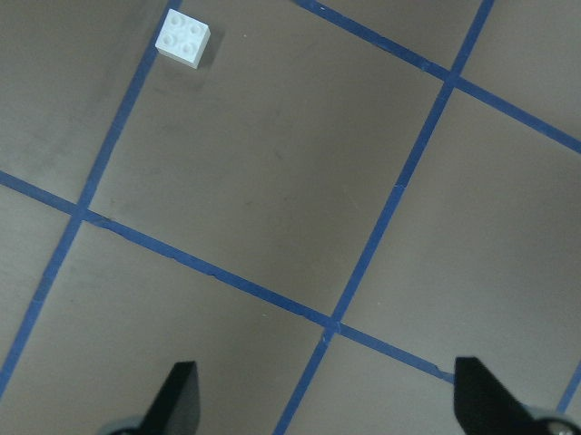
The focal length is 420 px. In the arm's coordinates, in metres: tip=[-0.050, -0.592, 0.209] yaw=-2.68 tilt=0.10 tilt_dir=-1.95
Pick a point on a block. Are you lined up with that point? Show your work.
Block: pixel (182, 40)
Going straight down, the gripper lands at: (289, 277)
Gap right in the picture ≈ -0.083 m
Gap up in the picture ≈ 0.195 m
Picture right, in the arm's axes = (cos(yaw), sin(yaw)) = (cos(-2.68), sin(-2.68)) = (-0.895, -0.445)
Picture up, in the arm's axes = (-sin(yaw), cos(yaw)) = (0.445, -0.895)
Move = gap right × picture right + gap up × picture up = -0.083 × (-0.895, -0.445) + 0.195 × (0.445, -0.895) = (0.161, -0.138) m
New position = tip + move = (-0.050, -0.592) + (0.161, -0.138) = (0.111, -0.730) m
Distance to move = √(0.161² + (-0.138)²) = 0.212 m
Lined up (within 0.02 m)? 0.212 ≥ 0.02, so no
